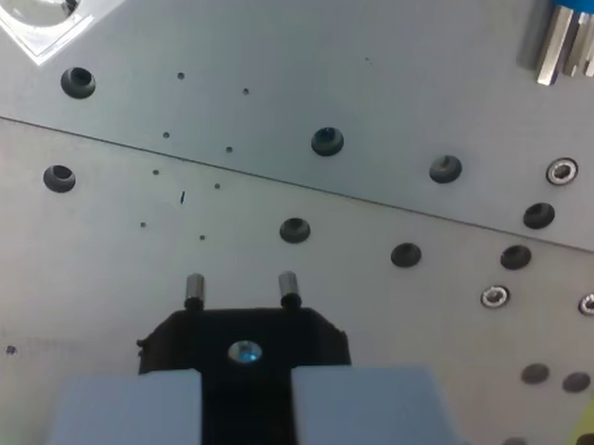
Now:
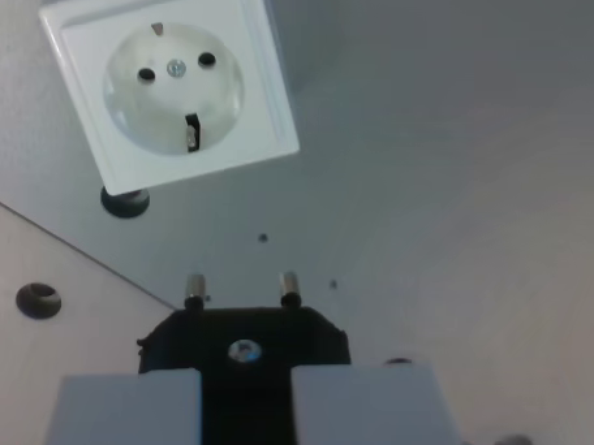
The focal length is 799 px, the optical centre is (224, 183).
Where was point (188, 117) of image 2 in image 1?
[67, 0]
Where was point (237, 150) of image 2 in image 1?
[95, 4]
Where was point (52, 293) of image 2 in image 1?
[67, 173]
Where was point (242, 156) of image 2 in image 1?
[100, 7]
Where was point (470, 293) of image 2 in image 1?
[344, 60]
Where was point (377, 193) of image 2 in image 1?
[239, 12]
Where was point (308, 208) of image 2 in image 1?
[199, 42]
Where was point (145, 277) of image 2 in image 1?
[118, 135]
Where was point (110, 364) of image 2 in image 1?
[126, 209]
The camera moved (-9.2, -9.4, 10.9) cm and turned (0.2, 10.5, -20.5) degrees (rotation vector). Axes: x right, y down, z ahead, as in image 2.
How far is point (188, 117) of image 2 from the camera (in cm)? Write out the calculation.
In image 1: (67, 0)
Lens distortion: small
Corrected for the turn = (67, 0) rotated by (-0.2, -10.5, 20.5) degrees = (-10, -78)
Disparity in x = -10 − 188 = -198 px
Pixels from centre = -10 − 224 = -234 px
Depth = (focal length × move right − pixels from centre × move ahead) / disparity = (799 × (-9.2) − (-234) × 10.9) / (-198) = (-7350.8 − (-2550.6)) / (-198) = -4800.2 / (-198) = 24.2 cm
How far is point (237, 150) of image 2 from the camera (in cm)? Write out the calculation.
In image 1: (95, 4)
Lens distortion: small
Corrected for the turn = (95, 4) rotated by (-0.2, -10.5, 20.5) degrees = (17, -62)
Disparity in x = 17 − 237 = -220 px
Pixels from centre = 17 − 224 = -207 px
Depth = (focal length × move right − pixels from centre × move ahead) / disparity = (799 × (-9.2) − (-207) × 10.9) / (-220) = (-7350.8 − (-2256.3)) / (-220) = -5094.5 / (-220) = 23.2 cm
